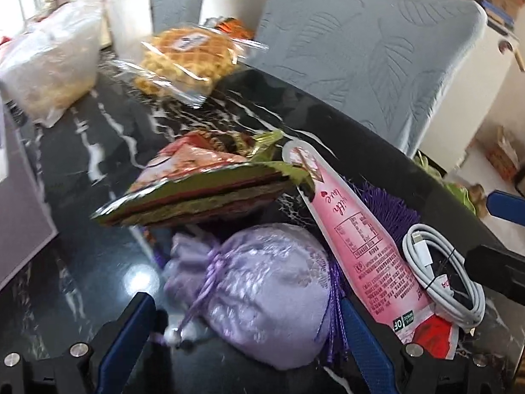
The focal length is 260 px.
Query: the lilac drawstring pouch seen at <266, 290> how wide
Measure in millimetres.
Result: ~53 mm.
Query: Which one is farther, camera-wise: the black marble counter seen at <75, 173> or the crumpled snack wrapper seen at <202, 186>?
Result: The black marble counter.
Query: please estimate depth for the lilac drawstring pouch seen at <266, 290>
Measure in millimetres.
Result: ~92 mm.
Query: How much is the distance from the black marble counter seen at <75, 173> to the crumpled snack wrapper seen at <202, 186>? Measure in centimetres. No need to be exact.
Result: ~15 cm.
